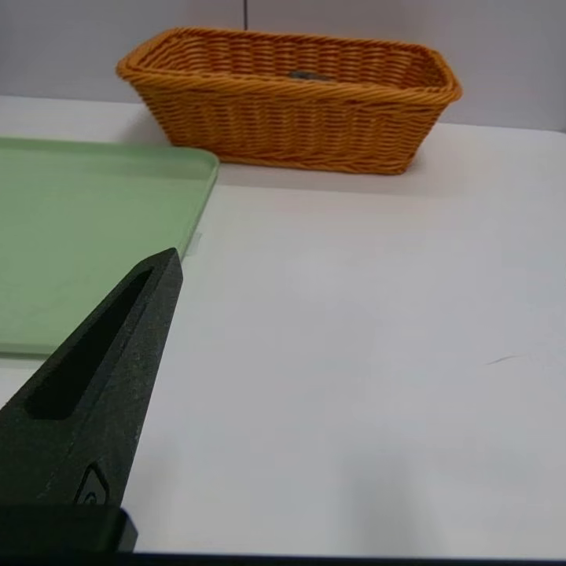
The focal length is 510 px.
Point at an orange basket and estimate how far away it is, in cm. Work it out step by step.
Position in the image: (274, 99)
Edges: (136, 89), (441, 112)
Span in pixels = √((441 − 136)² + (112 − 89)²) = 306 px
Real span ≈ 25.1 cm
Depth = focal length × real span ÷ span in pixels = 510 × 25.1 ÷ 306 = 41.8 cm
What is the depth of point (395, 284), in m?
0.340
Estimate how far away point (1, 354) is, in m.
0.265
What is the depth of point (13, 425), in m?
0.070
